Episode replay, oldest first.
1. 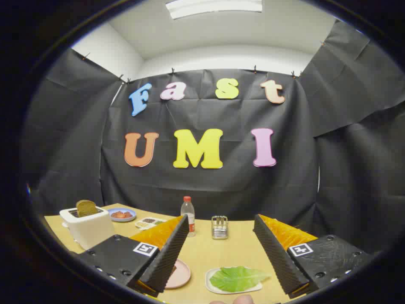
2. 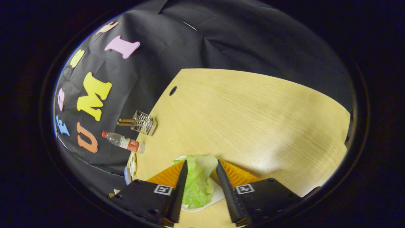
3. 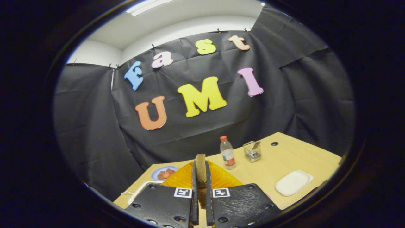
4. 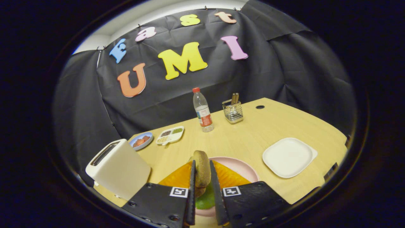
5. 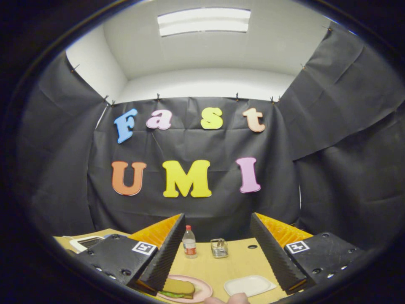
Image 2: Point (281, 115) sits 0.127 m from the camera.
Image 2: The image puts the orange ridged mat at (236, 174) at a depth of 0.094 m.
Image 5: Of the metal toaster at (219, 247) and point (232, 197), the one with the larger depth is point (232, 197).
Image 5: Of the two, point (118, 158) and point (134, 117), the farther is point (134, 117).
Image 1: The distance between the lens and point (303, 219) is 0.685 m.
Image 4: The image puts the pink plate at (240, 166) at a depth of 0.207 m.
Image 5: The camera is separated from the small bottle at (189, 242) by 0.476 m.
